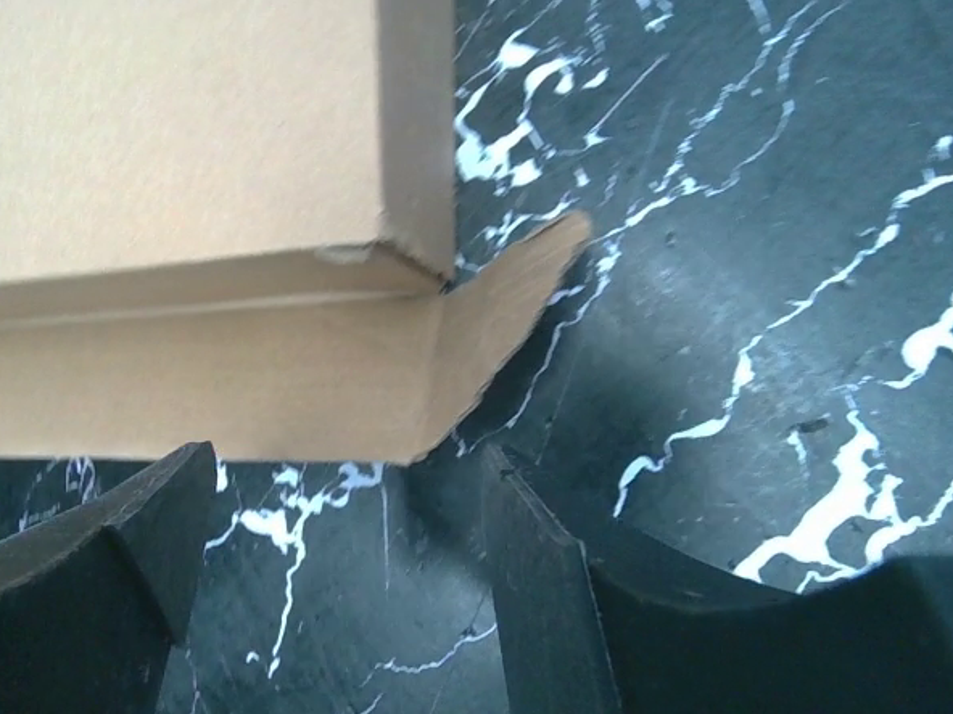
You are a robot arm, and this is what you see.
Does the box at (78,208) lie left or right of the jaws?
left
how far ahead along the gripper direction is the box at (78,208)
A rough figure will do.
around 6 centimetres
